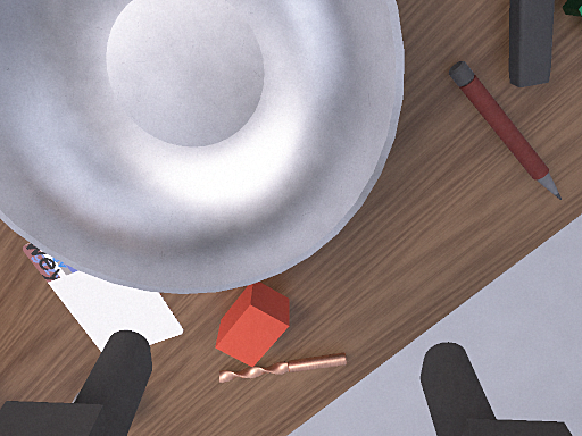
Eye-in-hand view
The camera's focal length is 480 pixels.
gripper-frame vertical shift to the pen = up: 0.05 meters
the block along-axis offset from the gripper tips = 0.09 meters
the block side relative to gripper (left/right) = left
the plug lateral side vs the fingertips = right
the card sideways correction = left: 0.11 meters
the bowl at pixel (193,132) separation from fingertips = 0.12 meters
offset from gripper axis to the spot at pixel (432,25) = right: 0.06 meters and up: 0.09 meters
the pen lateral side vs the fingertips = right
